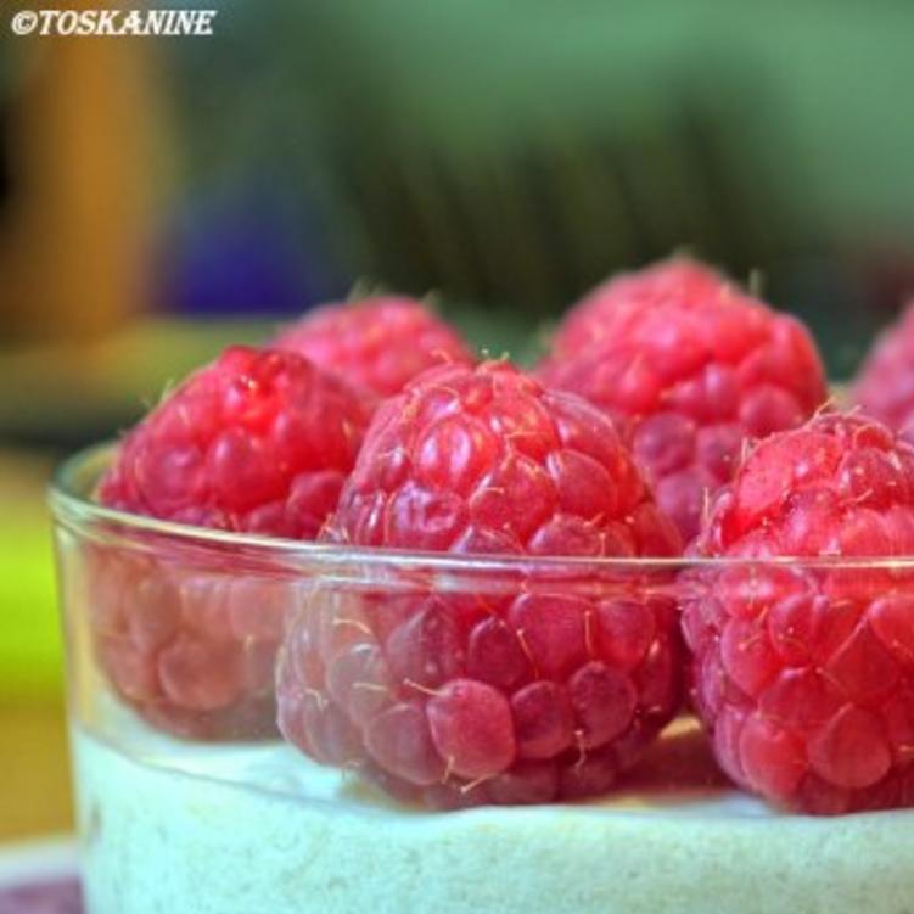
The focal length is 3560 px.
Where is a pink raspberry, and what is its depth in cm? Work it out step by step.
Position in the image: (498, 634)
Opposite edges: (450, 805), (528, 380)
Span in pixels = √((528 − 450)² + (805 − 380)²) = 432 px
Physical span ≈ 2.3 cm
Distance = focal length × physical span ÷ span in pixels = 3560 × 2.3 ÷ 432 = 19.0 cm
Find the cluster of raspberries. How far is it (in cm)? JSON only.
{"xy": [728, 549], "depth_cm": 19.1}
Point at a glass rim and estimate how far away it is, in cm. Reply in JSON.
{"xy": [313, 556], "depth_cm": 19.1}
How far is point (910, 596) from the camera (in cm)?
18.6
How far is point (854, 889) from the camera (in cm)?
18.9
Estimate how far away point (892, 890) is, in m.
0.19
